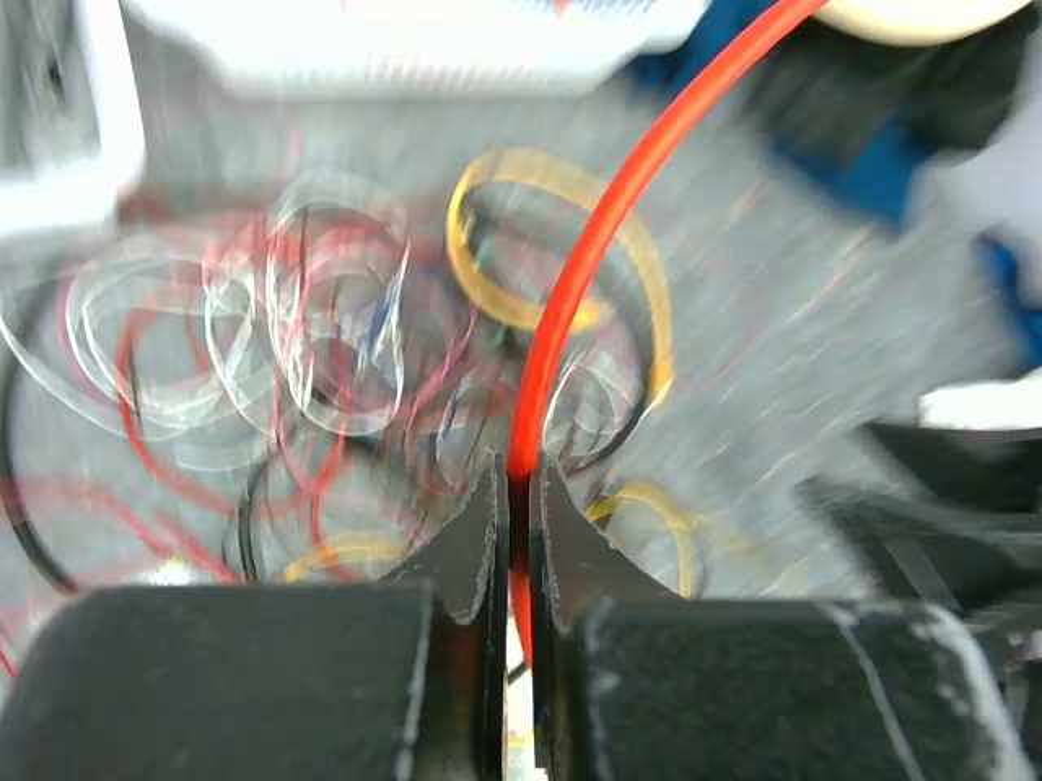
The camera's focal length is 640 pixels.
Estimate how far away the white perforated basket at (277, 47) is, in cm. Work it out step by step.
True size ≈ 28.9 cm
Edges: (196, 47), (669, 47)
Apparent size = 669 - 196 = 473 px
Distance from the camera = focal length × true size / apparent size = 640 × 28.9 / 473 = 39.1 cm
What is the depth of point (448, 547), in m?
0.090
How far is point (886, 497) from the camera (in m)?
0.281
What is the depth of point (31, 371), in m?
0.356
